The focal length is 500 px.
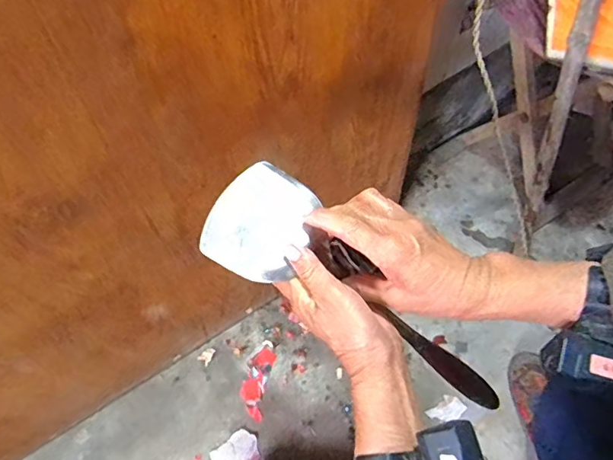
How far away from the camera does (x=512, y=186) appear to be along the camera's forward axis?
1072 millimetres

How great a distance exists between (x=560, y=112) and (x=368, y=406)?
1.676ft

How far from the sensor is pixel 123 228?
0.549 m

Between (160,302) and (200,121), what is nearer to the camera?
(200,121)

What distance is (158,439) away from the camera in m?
0.830

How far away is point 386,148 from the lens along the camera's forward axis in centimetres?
77.8

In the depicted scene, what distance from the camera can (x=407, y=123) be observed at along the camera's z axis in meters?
0.763

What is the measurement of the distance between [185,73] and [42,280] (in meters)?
0.283

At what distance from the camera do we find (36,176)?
1.413 feet

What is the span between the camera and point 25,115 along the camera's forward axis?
0.383 meters

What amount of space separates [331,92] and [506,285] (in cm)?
33.9

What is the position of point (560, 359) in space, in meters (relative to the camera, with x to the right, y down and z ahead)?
(0.167, 0.085, 0.337)

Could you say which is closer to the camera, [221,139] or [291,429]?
[221,139]

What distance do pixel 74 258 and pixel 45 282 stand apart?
45 mm

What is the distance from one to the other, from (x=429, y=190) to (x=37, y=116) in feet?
2.723

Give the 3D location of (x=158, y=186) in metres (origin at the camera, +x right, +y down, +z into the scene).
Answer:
(-0.162, -0.048, 0.534)

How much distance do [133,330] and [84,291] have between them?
0.153m

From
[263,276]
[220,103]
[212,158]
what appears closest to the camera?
[263,276]

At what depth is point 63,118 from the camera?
1.330 feet

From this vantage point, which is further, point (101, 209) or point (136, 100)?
point (101, 209)

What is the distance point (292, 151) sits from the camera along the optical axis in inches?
24.78

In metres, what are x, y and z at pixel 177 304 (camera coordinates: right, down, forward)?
(-0.200, 0.115, 0.755)

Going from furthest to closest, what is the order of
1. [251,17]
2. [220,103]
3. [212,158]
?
[212,158] > [220,103] > [251,17]
